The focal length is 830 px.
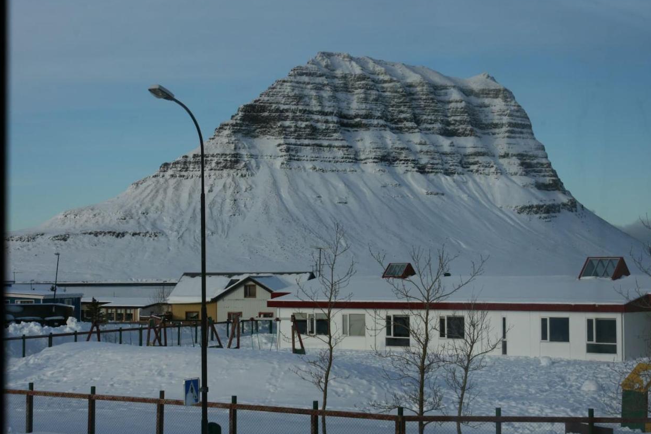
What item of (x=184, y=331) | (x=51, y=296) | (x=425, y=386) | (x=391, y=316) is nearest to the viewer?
(x=425, y=386)

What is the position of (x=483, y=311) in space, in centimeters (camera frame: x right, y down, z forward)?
(556, 334, 2910)

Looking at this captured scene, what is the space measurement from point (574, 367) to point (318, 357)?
10.6 meters

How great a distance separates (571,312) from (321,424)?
65.1ft

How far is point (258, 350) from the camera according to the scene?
99.7 ft

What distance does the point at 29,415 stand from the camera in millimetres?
18296

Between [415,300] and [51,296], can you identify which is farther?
[51,296]

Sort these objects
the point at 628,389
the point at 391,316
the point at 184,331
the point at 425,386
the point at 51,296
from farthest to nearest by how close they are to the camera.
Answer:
the point at 51,296 → the point at 184,331 → the point at 391,316 → the point at 425,386 → the point at 628,389

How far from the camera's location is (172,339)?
45081mm

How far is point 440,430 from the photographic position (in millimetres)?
19634

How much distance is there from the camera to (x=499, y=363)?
114 ft

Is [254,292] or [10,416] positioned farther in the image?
[254,292]

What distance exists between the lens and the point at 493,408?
23.5 m

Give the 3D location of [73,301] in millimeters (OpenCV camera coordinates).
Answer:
(-22693, 7598, 74550)

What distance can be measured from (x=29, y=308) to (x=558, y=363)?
124ft

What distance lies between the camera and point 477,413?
22.9 metres

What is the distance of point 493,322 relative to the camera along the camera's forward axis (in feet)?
127

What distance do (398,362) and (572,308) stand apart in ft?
28.6

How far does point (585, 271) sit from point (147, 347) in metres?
25.0

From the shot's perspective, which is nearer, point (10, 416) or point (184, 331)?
point (10, 416)

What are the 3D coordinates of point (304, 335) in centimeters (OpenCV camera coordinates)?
(-111, 639, 4460)

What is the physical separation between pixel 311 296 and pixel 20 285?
44953 millimetres

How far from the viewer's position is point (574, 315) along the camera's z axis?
36819 millimetres
